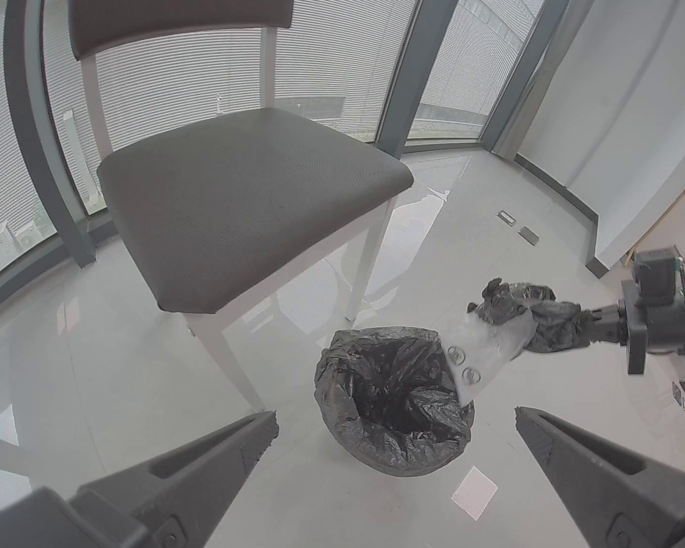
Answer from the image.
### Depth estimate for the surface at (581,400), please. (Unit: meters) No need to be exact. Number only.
0.59

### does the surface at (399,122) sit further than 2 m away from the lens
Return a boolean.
False

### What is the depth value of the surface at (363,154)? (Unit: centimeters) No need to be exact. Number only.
37

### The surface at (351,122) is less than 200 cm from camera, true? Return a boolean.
True

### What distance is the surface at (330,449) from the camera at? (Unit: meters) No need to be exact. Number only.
0.48

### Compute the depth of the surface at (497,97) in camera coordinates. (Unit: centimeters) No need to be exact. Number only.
179

